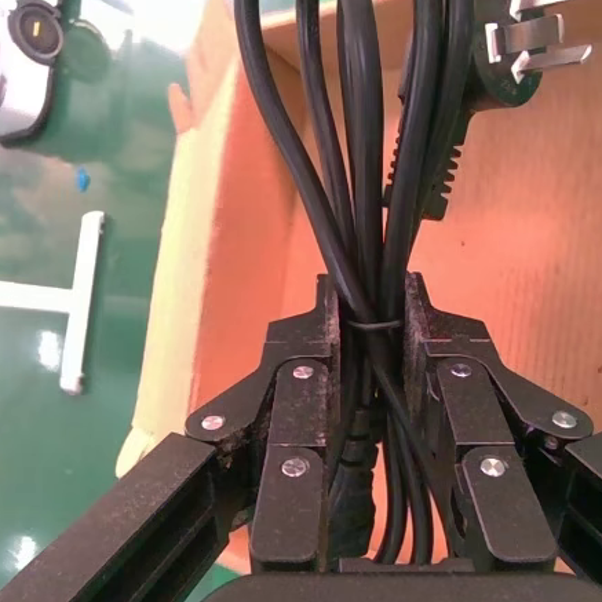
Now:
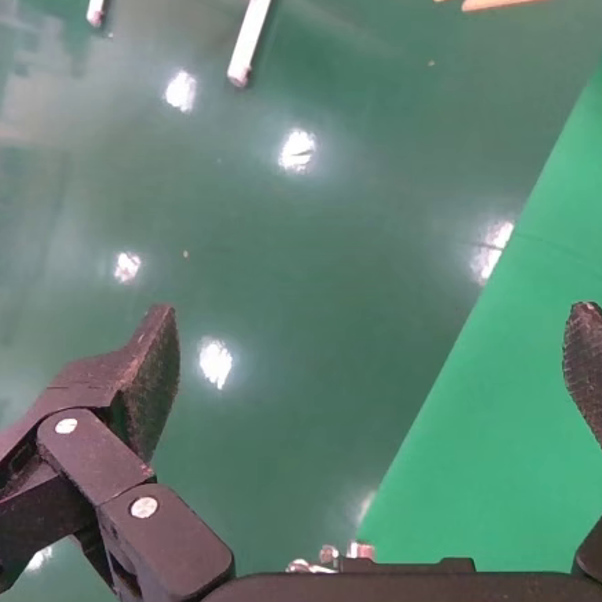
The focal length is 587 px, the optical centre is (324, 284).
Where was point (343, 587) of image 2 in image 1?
on the gripper
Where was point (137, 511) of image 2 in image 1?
on the gripper
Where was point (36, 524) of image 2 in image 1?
on the gripper
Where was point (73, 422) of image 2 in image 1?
on the gripper
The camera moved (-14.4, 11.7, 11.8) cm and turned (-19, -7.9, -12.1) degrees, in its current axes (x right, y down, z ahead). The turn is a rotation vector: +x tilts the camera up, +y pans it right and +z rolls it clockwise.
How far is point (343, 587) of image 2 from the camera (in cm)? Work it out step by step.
Match in image 1: it moves with the camera, so can't triangulate
Estimated depth ~ 7.2 cm
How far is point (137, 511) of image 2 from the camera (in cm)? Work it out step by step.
Match in image 1: it moves with the camera, so can't triangulate
Estimated depth ~ 8.5 cm
